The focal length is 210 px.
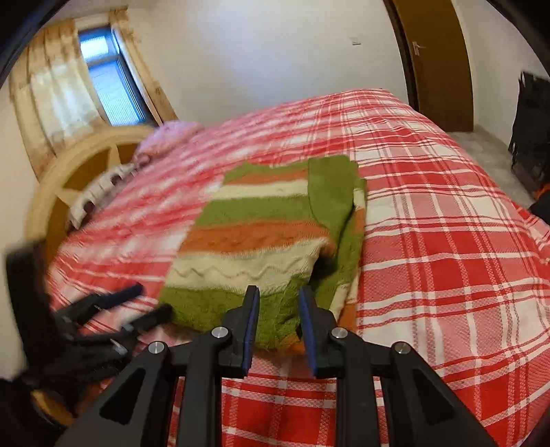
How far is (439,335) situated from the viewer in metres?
0.117

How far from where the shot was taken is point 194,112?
6.805 ft

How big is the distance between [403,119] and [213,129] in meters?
1.245

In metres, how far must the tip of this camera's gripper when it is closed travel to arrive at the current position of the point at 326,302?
0.053

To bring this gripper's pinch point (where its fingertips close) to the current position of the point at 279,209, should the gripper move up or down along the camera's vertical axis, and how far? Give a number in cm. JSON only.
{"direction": "up", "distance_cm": 6.6}

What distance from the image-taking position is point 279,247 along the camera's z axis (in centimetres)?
18.2

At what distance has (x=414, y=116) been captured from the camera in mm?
449

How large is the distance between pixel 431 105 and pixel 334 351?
249.7cm

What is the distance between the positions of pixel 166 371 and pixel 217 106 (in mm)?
2566

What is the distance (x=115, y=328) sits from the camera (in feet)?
0.747

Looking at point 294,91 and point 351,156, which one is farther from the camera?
point 294,91

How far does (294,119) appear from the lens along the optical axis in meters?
0.719

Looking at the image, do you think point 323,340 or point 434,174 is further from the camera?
point 434,174

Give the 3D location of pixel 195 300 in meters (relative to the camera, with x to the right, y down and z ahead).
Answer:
(-0.079, 0.061, 0.186)

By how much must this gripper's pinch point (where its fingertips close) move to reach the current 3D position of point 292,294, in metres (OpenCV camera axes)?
(0.010, 0.006, 0.022)

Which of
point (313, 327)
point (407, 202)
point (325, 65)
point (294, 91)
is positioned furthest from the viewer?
point (294, 91)

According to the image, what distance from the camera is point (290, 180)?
0.905 ft

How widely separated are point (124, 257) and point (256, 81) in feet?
7.173

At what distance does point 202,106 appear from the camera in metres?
2.007

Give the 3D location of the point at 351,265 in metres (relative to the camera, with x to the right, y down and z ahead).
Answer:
(0.064, 0.025, 0.174)

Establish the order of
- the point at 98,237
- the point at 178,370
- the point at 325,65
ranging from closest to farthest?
the point at 178,370 → the point at 98,237 → the point at 325,65

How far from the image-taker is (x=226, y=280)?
187 mm

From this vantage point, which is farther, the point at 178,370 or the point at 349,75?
the point at 349,75

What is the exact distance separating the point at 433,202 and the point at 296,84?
2.160 meters

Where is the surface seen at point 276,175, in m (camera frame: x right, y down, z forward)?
(-0.002, -0.090, 0.301)

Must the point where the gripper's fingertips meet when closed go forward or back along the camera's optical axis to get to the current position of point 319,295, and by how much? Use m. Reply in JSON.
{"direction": "forward", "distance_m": 0.039}

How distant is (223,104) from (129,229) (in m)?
2.107
